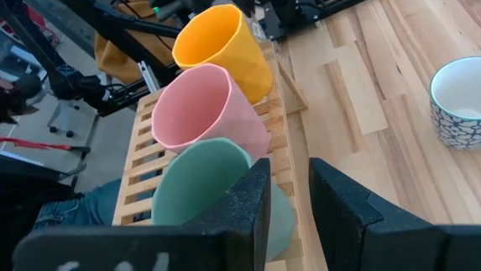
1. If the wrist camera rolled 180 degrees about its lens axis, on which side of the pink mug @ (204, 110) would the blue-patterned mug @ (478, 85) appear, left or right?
left
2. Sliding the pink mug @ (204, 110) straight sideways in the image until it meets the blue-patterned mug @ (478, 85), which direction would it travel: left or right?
right
